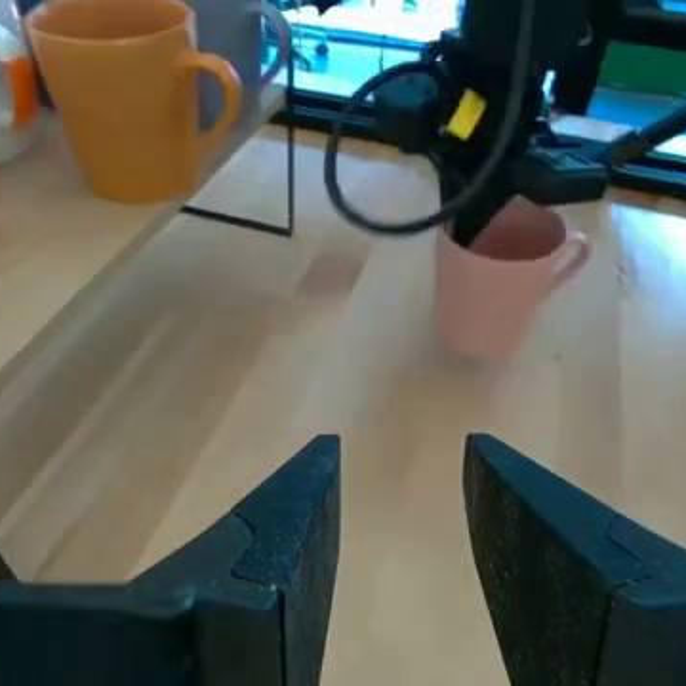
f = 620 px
Suppose a robot drags the amber orange mug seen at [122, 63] a little to the left. Relative to the image, is that away from the centre or toward the centre? away from the centre
Suppose the handle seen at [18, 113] is dragged straight away from the amber orange mug. Which way does it move in the camera's view, left or right? left
If the robot's rightward approach in the camera view was meant to end in line with the handle, which error did it make, stopped short or overshot? overshot
